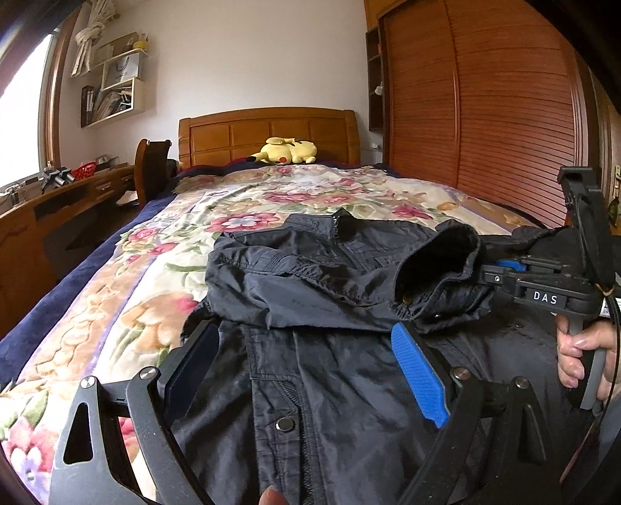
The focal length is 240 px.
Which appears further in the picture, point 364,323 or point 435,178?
point 435,178

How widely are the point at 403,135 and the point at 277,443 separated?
5.594ft

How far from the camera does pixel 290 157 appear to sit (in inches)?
59.24

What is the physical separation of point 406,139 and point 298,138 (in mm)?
800

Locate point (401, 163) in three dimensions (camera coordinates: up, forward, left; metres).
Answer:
(0.664, 1.452, -0.658)

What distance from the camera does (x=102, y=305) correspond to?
11.94 inches

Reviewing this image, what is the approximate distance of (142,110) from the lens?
1.298 meters

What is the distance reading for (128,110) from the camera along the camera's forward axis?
115.0 cm

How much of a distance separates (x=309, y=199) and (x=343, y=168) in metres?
0.863

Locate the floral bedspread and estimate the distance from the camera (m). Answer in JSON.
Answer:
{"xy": [117, 303], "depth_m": 0.313}

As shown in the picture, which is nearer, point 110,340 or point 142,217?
point 110,340

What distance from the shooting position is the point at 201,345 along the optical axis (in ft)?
0.296

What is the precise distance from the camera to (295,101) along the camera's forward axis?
5.282 feet

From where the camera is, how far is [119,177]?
124.2 cm

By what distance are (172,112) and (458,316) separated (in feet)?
6.876

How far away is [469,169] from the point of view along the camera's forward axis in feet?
2.920

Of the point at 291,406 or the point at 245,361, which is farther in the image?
the point at 245,361

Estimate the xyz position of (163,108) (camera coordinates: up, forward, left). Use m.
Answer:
(1.203, 1.375, 1.112)
